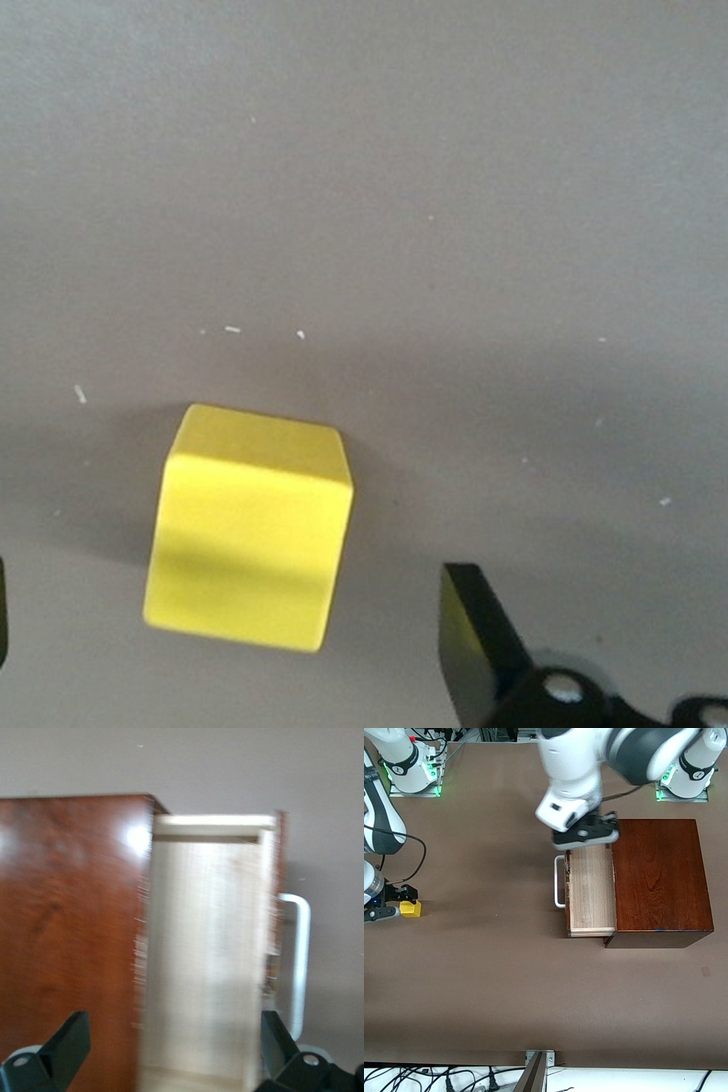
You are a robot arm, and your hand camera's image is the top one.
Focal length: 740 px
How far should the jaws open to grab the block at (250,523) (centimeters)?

5.1 cm.

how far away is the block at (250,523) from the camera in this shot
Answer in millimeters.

196 mm.

